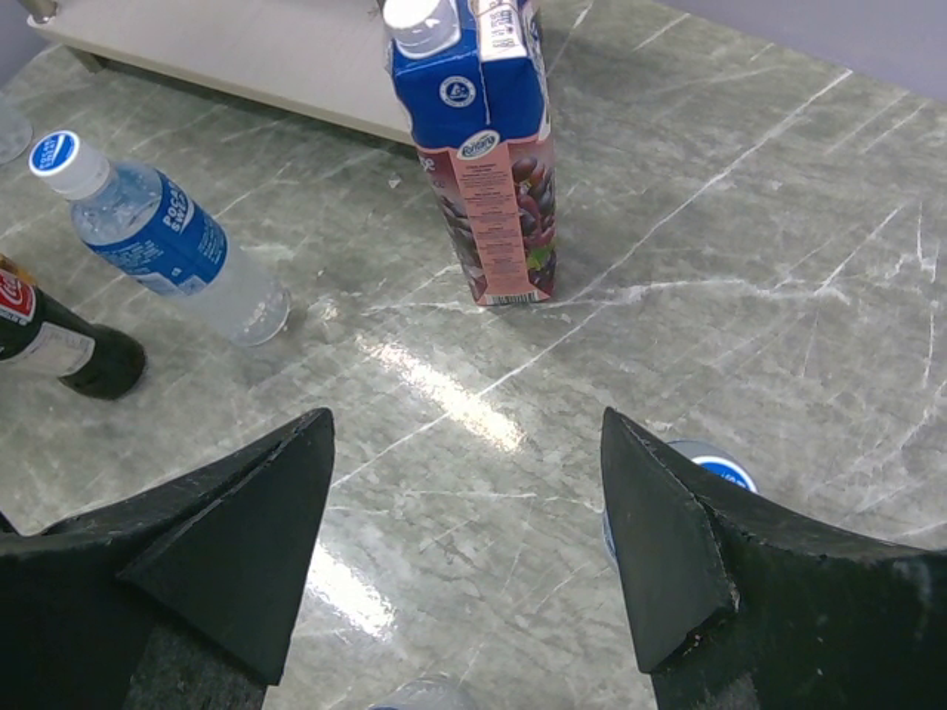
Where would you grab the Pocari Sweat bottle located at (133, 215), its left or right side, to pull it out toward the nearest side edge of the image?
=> Left.
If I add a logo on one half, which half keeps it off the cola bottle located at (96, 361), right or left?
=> Right.
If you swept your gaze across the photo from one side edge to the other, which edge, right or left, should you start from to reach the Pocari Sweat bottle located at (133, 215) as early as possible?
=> Left.
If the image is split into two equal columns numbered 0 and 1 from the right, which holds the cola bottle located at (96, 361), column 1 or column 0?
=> Column 1.
